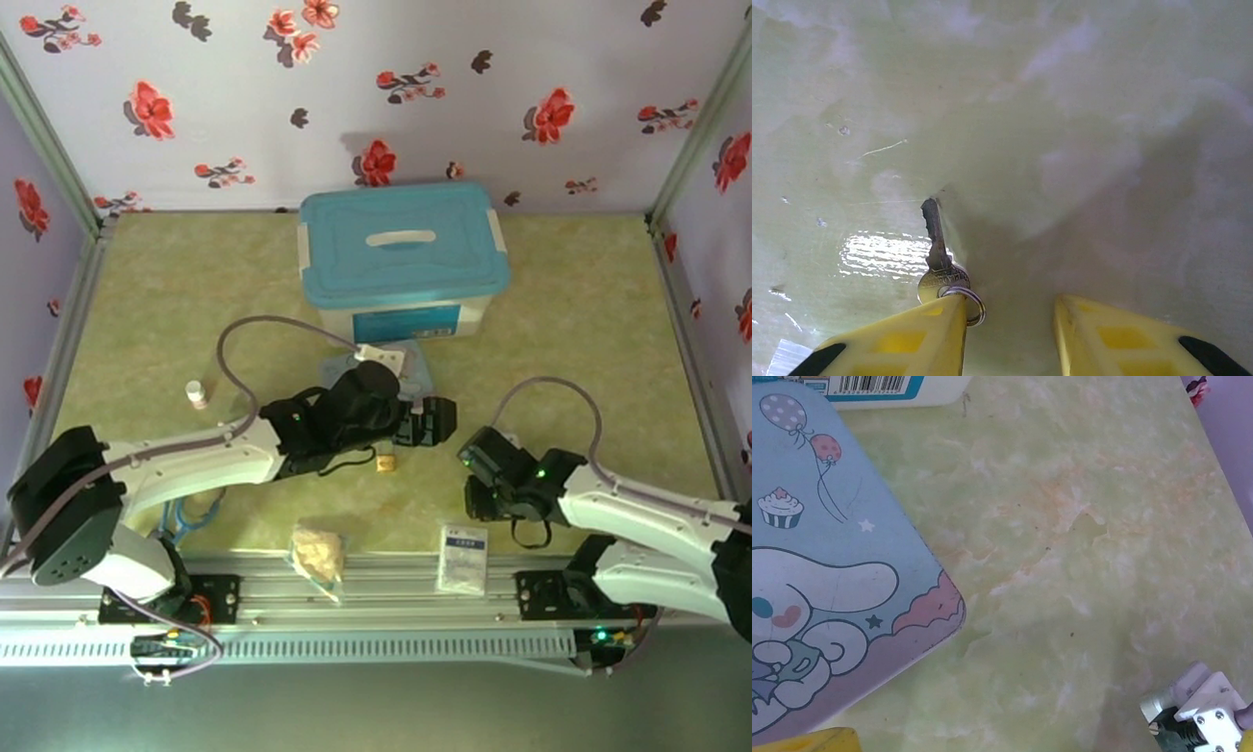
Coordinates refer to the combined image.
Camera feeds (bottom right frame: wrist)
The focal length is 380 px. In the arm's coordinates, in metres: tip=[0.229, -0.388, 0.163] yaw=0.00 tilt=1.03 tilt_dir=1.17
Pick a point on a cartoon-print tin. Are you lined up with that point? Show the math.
Cartoon-print tin: at (812, 597)
Where the gripper would land if it went straight down: (905, 743)
Offset right in the image ≈ -0.060 m
Offset up in the image ≈ 0.047 m
Image right, in the arm's axes = (cos(yaw), sin(yaw)) = (cos(0.00), sin(0.00)) = (1.000, 0.000)
Image up, in the arm's axes = (-sin(yaw), cos(yaw)) = (0.000, 1.000)
Move = offset right × image right + offset up × image up = -0.060 × (1.000, 0.000) + 0.047 × (0.000, 1.000) = (-0.060, 0.047) m
New position = tip + move = (0.229, -0.388) + (-0.060, 0.047) = (0.169, -0.341) m
Length of the move = √((-0.060)² + 0.047²) = 0.076 m
Lined up (within 0.02 m)? 0.076 ≥ 0.02, so no
